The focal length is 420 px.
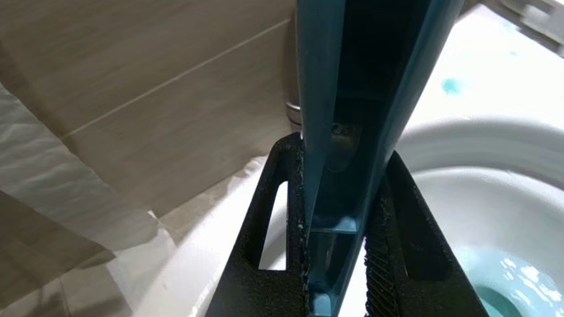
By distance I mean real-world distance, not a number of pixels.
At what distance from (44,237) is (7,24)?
1.266ft

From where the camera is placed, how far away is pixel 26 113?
456 mm

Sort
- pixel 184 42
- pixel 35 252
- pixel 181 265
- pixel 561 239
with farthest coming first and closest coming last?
pixel 35 252, pixel 184 42, pixel 561 239, pixel 181 265

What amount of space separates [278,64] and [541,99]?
47.1cm

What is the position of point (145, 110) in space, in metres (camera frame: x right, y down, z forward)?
(-0.209, -0.074, 0.649)

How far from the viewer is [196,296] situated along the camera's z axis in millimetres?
278

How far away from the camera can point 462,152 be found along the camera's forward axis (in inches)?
13.71

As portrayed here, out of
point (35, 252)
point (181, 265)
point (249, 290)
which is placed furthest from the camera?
point (35, 252)

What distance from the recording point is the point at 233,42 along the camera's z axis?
0.647m

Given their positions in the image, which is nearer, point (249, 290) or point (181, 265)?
point (249, 290)

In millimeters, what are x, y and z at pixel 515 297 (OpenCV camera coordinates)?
(235, 140, 405)

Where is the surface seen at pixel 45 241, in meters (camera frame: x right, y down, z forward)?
(-0.409, 0.144, 0.725)

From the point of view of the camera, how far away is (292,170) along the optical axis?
0.105 m

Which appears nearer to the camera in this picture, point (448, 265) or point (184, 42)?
point (448, 265)

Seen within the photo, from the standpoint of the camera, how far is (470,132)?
32.9 cm

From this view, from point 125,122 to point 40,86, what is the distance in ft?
0.426

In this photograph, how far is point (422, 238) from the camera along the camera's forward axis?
88 millimetres

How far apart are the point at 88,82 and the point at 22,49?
87 millimetres

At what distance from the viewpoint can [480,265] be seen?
1.359 feet

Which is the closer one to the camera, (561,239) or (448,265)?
(448,265)

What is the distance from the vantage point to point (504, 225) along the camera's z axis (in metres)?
0.384

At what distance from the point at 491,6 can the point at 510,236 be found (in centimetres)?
21.6

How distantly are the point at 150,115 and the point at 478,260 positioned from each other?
1.653ft
